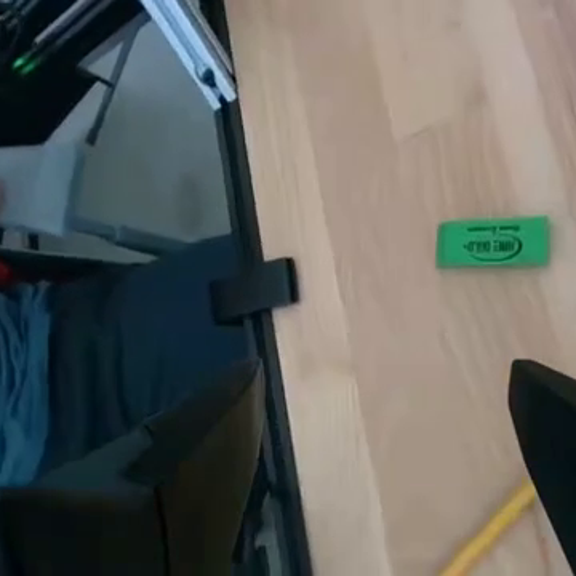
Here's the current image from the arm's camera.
<question>To fix the centring error on the green eraser, should the camera be rotated right or left?</question>
<answer>right</answer>
<question>Splitting the image down the middle and listing items per half, on which half's list, left or right, does the green eraser appear?</question>
<answer>right</answer>
